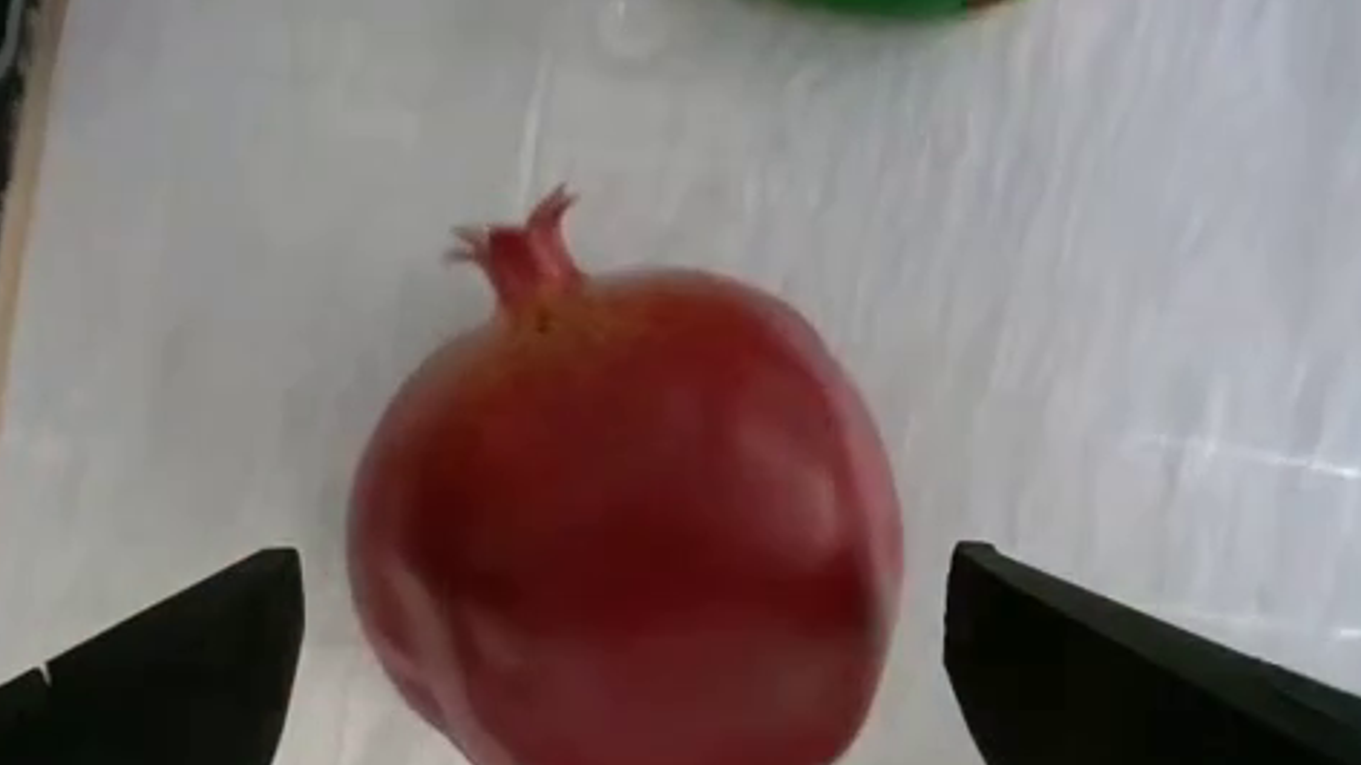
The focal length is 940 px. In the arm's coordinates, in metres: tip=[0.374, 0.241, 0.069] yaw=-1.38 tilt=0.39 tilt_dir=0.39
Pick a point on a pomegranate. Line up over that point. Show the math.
Pomegranate: pixel (622, 539)
Spot straight below the gripper: (640, 589)
Gap right in the picture ≈ -0.002 m
Gap up in the picture ≈ 0.005 m
Picture right, in the arm's axes = (cos(yaw), sin(yaw)) = (cos(-1.38), sin(-1.38)) = (0.190, -0.982)
Picture up, in the arm's axes = (-sin(yaw), cos(yaw)) = (0.982, 0.190)
Move = gap right × picture right + gap up × picture up = -0.002 × (0.190, -0.982) + 0.005 × (0.982, 0.190) = (0.005, 0.003) m
Goal = tip + move = (0.374, 0.241) + (0.005, 0.003) = (0.379, 0.244) m
Distance to move = √(0.005² + 0.003²) = 0.006 m
Lined up to begin with (within 0.02 m)? 0.006 < 0.02, so yes
